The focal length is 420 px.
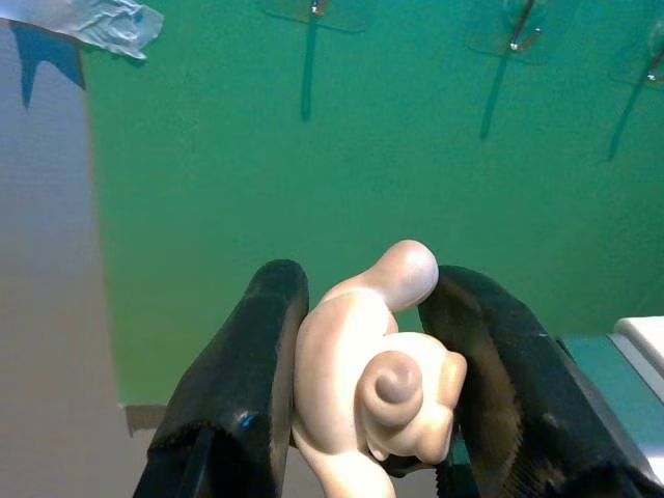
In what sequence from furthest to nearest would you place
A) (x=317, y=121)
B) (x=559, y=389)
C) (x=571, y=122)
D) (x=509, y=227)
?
(x=509, y=227)
(x=571, y=122)
(x=317, y=121)
(x=559, y=389)

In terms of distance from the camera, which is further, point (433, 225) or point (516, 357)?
point (433, 225)

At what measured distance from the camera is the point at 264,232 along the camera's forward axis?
0.850ft

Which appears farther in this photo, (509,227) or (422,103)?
(509,227)

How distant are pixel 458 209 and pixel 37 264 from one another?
26.4 cm

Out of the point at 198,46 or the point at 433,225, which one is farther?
the point at 433,225

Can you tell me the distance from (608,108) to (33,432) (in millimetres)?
489

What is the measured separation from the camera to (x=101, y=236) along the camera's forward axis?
0.24 metres

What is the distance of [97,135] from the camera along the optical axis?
20.8 cm

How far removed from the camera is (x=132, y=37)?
186mm

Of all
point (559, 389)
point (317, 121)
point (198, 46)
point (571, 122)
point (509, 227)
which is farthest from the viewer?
point (509, 227)

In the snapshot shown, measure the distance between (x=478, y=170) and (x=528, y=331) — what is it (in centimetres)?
21.2

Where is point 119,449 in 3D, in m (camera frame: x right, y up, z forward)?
(-0.197, -0.181, 0.383)

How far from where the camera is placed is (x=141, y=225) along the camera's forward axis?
240 mm

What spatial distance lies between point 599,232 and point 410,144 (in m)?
0.18

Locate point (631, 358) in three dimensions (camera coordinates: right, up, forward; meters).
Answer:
(0.058, -0.021, 0.082)

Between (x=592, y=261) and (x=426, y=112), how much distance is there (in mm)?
204

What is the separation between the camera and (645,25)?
0.23 meters

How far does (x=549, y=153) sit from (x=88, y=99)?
26.3 centimetres

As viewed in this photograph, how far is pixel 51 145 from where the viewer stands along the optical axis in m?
0.21

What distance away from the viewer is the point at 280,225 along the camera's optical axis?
0.26 meters

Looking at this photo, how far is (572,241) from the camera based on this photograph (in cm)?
31.8

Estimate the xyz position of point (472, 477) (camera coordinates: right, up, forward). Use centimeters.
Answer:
(2.5, -4.2, 7.8)
